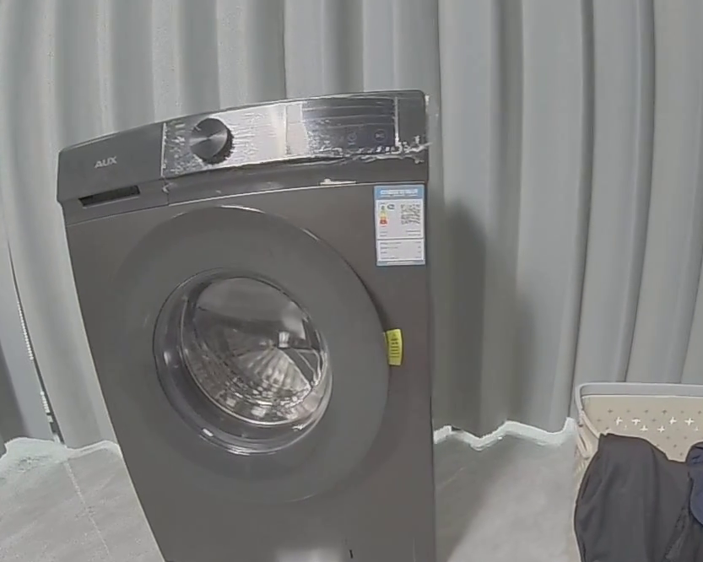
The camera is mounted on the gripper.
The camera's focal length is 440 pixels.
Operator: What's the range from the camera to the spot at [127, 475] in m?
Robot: 1.241 m
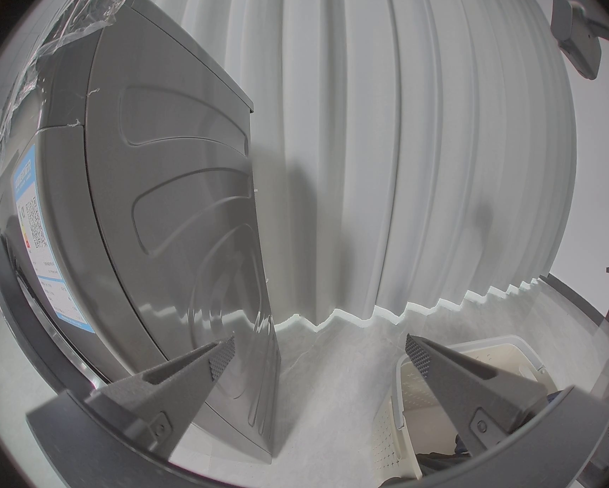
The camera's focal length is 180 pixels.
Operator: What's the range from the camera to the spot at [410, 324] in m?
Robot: 0.767 m
